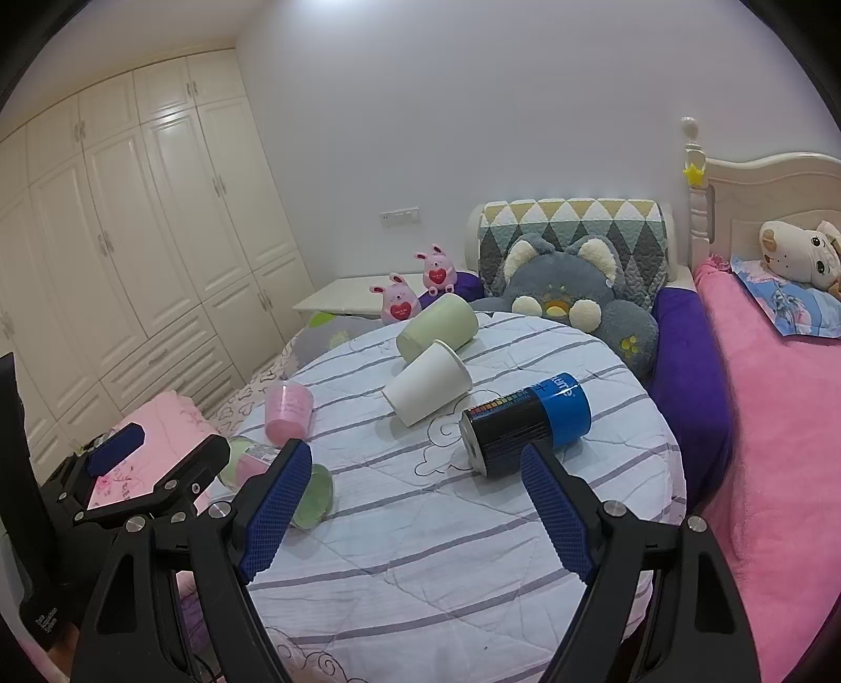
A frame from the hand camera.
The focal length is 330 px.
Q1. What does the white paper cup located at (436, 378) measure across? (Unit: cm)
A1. 5.8 centimeters.

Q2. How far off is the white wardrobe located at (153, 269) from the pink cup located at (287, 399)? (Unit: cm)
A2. 168.8 centimeters.

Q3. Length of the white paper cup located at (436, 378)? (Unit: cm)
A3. 8.9 centimeters.

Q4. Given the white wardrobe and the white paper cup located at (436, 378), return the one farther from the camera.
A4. The white wardrobe.

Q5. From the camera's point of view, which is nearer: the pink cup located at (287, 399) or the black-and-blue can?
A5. The black-and-blue can.

